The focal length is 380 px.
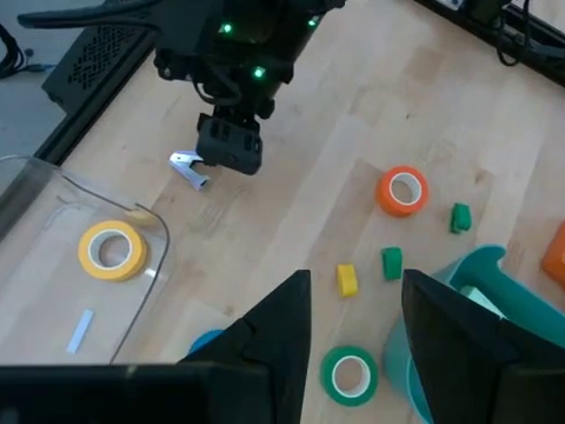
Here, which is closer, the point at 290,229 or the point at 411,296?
the point at 411,296

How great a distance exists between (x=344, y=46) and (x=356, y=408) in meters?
0.473

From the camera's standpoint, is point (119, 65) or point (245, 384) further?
point (119, 65)

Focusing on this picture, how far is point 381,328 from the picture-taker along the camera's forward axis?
44.4cm

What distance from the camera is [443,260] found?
472 mm

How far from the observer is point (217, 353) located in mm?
62

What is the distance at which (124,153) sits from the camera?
1.541ft

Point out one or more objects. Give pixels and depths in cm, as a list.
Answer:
- remover [188, 170]: 45.6 cm

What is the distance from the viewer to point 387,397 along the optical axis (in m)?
0.424

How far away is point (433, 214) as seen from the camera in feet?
1.598

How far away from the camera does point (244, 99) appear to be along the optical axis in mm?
351

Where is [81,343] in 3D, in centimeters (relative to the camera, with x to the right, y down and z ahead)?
(-20.7, 13.6, 41.3)

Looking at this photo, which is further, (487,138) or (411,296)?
(487,138)

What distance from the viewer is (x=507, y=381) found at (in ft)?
0.175

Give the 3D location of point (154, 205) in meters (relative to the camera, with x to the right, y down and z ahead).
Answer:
(-0.147, -0.007, 0.458)

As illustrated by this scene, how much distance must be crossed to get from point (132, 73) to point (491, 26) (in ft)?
1.720

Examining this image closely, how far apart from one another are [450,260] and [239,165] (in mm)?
305

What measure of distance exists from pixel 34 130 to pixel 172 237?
1.197 metres
